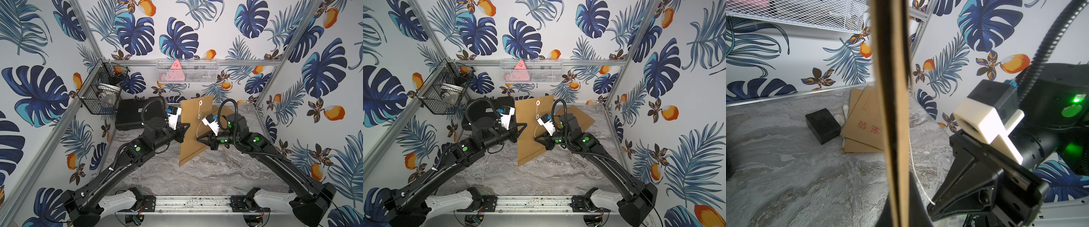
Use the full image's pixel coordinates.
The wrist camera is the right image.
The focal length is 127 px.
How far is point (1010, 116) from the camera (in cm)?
11.4
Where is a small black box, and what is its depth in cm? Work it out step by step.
Pixel: (823, 126)
Opposite edges: (814, 112), (832, 138)
Size in the image = √((832 − 814)² + (138 − 112)²) = 32 px
True size ≈ 10.8 cm
Depth = focal length × true size / size in the image = 127 × 10.8 / 32 = 42.9 cm
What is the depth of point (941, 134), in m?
0.703
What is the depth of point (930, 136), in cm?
66.1
